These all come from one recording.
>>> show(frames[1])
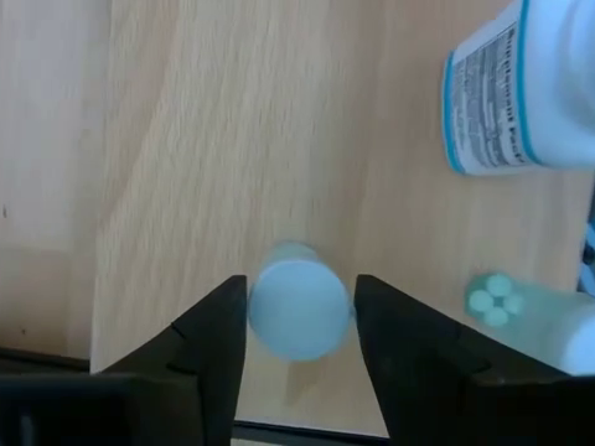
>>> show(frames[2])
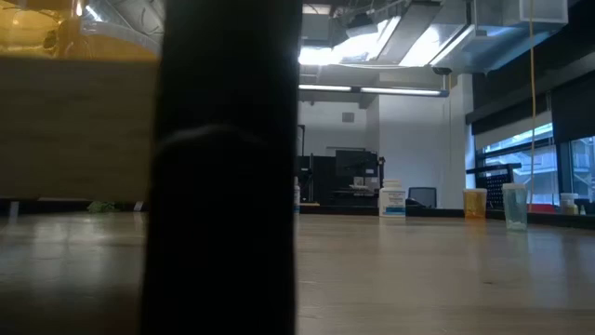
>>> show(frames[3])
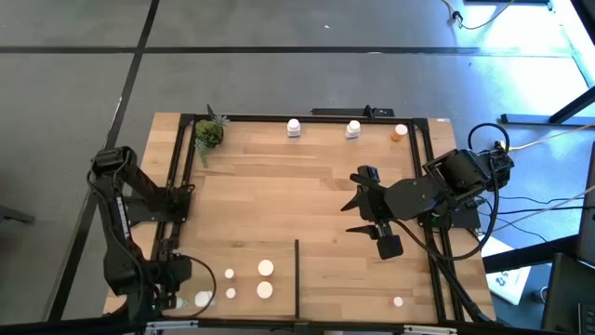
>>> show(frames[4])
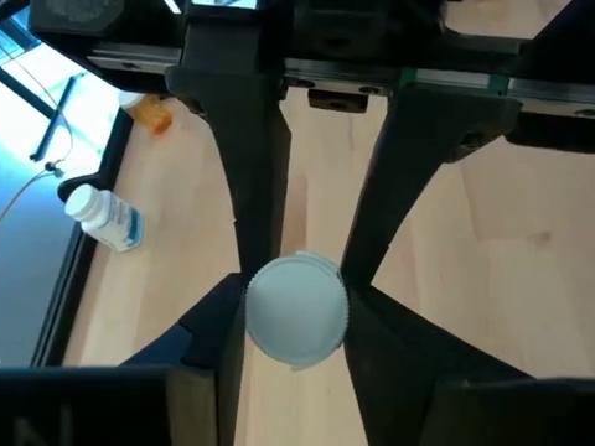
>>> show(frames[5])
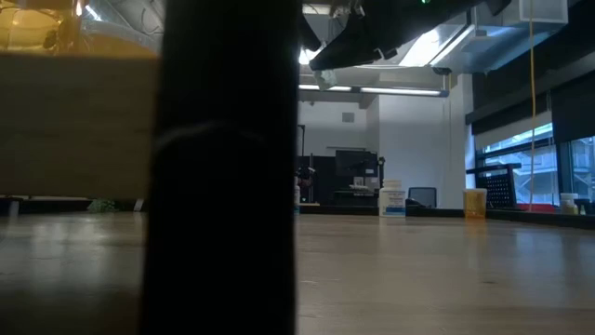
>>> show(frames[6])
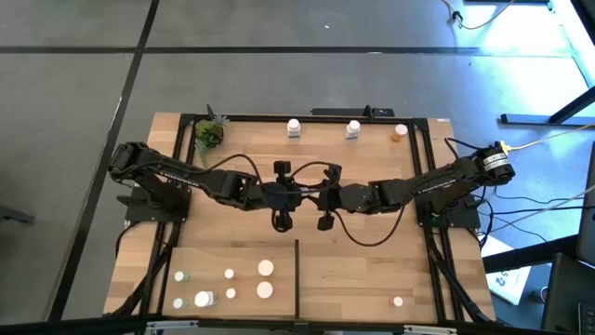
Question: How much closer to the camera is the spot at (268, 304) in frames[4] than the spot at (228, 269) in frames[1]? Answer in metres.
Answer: 0.059 meters

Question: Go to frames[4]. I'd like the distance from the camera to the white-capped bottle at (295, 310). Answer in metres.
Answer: 0.104 meters

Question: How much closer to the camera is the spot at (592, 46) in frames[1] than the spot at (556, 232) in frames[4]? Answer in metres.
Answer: 0.215 meters

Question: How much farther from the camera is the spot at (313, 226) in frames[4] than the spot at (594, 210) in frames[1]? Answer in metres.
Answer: 0.194 meters

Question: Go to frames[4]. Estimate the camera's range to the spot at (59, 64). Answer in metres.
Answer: 3.183 meters

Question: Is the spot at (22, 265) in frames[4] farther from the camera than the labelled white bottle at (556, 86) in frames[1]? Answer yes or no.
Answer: Yes

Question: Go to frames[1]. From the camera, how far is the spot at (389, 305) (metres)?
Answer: 0.085 meters

